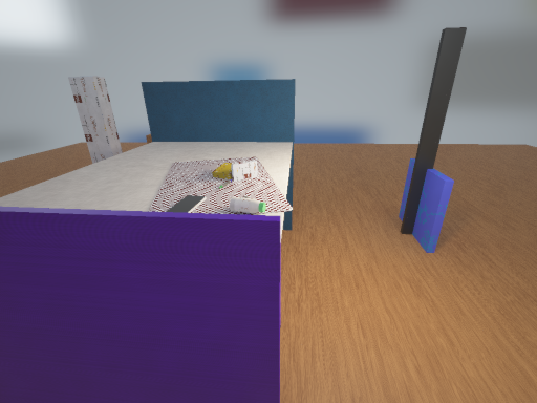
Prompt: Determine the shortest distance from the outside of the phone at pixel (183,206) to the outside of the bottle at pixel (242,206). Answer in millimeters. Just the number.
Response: 116

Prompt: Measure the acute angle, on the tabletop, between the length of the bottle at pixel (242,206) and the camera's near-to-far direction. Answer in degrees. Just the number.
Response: 73

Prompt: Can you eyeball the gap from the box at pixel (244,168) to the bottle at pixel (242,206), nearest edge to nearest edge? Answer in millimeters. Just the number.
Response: 250

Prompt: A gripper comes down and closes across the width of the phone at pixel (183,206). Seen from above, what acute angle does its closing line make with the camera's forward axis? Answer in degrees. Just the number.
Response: 78

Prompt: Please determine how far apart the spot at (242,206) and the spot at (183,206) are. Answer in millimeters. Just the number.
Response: 196

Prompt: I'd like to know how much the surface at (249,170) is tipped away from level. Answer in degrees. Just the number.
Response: 90

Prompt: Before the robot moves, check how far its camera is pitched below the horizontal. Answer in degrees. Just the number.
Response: 23

